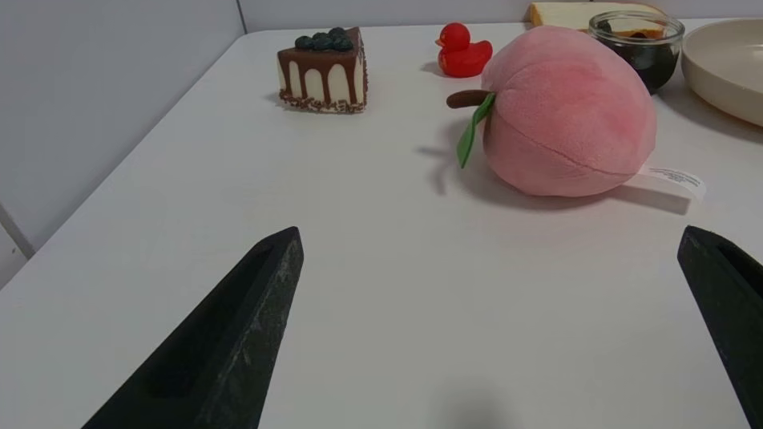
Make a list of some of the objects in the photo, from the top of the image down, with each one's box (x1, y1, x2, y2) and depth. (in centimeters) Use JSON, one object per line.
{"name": "yellow bread slice", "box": [529, 2, 664, 31], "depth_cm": 55.1}
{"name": "glass bowl", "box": [588, 10, 685, 95], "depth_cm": 41.1}
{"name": "red rubber duck", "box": [435, 22, 493, 78], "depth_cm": 46.5}
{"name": "pink plush peach", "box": [448, 26, 656, 196], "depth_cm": 27.9}
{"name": "chocolate cake slice", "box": [277, 27, 368, 113], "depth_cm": 41.0}

